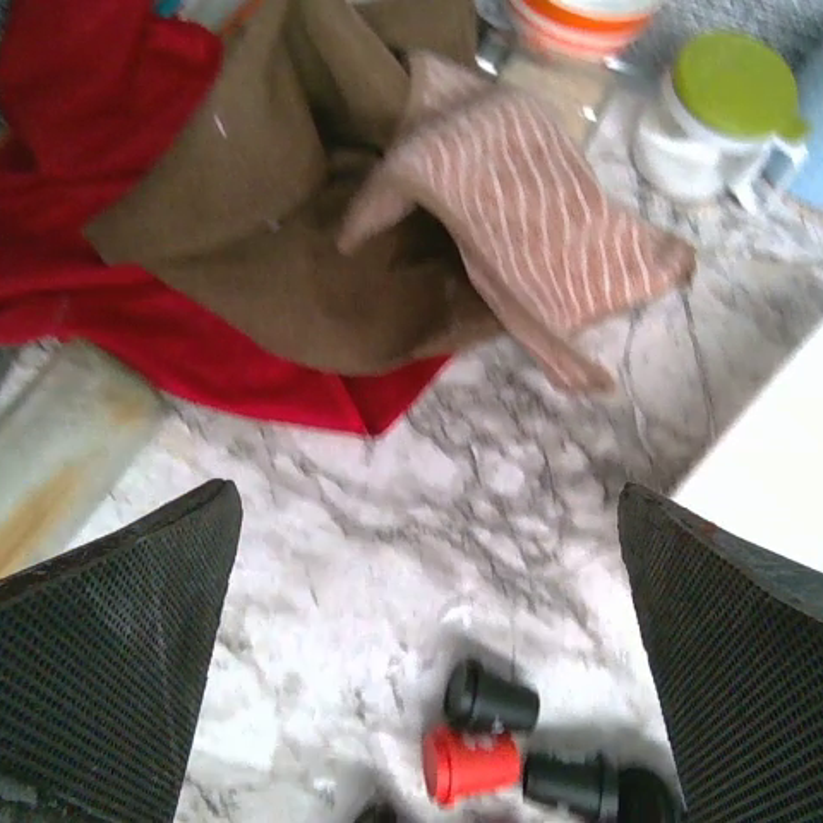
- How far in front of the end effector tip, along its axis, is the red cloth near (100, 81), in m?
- 0.331 m
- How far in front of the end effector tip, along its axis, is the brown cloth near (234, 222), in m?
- 0.195 m
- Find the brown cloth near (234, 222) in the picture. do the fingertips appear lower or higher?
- lower
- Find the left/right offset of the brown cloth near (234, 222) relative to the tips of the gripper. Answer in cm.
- 8.9 cm to the left
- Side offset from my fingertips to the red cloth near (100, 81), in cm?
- 19.5 cm to the left
